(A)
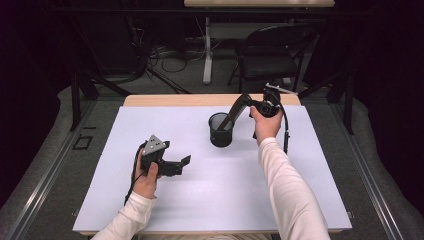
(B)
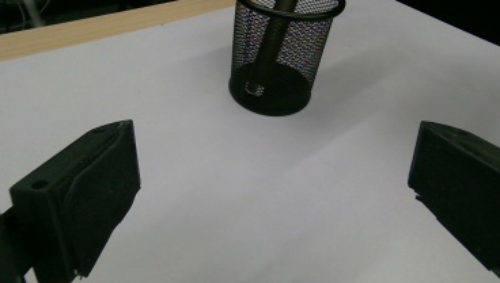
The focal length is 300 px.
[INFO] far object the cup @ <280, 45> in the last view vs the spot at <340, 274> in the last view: The cup @ <280, 45> in the last view.
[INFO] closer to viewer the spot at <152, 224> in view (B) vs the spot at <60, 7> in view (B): The spot at <152, 224> in view (B).
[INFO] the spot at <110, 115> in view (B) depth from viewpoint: 25.5 cm.
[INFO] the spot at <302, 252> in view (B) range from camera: 19.0 cm.
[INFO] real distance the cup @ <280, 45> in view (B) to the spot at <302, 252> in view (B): 14.9 cm.
